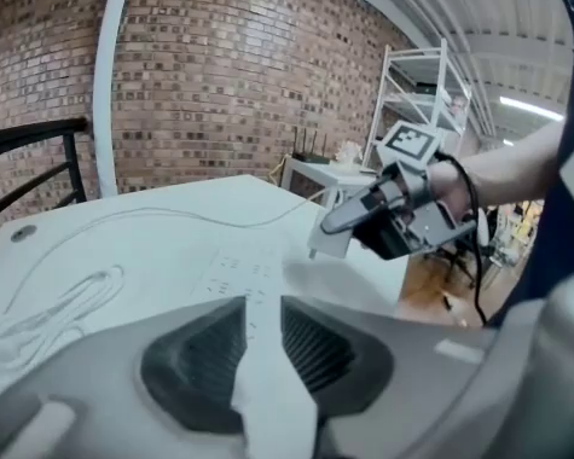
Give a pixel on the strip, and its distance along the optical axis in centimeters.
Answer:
[226, 262], 27.0 centimeters

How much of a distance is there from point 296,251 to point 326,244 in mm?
105

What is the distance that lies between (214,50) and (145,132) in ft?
2.150

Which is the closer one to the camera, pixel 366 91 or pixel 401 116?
pixel 366 91

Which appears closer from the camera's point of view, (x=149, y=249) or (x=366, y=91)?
(x=149, y=249)

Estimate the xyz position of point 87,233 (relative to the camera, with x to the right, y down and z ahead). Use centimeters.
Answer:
(-35.7, 2.0, 21.4)

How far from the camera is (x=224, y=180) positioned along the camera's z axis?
57.7cm

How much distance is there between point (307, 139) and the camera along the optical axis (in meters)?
1.332

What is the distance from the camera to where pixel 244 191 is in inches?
20.75

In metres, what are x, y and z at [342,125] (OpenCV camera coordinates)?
(0.508, -0.885, 1.418)

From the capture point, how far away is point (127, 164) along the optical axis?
0.810 metres

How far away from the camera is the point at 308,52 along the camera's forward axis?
3.136ft

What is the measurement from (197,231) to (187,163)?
93.9cm

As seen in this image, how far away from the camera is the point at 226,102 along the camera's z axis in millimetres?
919

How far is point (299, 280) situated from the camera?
0.896ft

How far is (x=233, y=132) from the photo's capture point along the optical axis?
104.6 cm

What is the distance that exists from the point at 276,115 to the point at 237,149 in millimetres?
366

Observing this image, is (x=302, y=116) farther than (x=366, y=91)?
No
